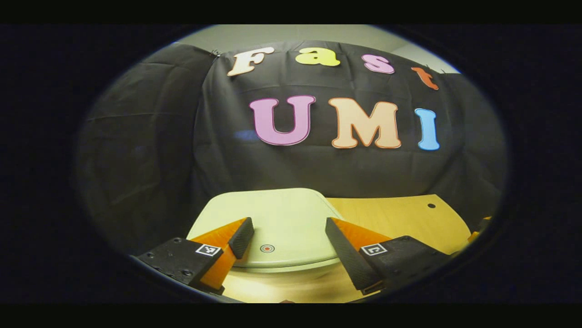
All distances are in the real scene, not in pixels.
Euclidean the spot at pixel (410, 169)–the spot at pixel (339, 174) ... 0.429 m.
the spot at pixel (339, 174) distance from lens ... 0.677 m.
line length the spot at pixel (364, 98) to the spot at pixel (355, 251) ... 0.687 m.
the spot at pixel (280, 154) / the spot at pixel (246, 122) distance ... 0.248 m.
